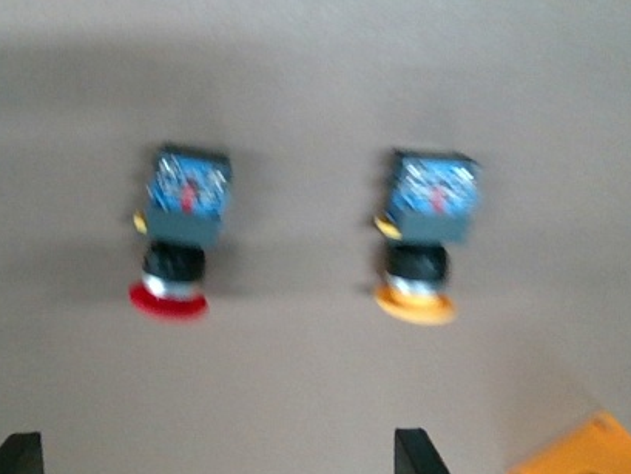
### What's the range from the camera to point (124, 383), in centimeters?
31.3 cm.

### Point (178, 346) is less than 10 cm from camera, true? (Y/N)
N.

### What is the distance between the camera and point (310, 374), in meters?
0.325 m.

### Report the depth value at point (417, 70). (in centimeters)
27.4 cm.

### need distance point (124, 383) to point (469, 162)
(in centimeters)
20.8 cm.

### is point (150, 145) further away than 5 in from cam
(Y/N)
Y.

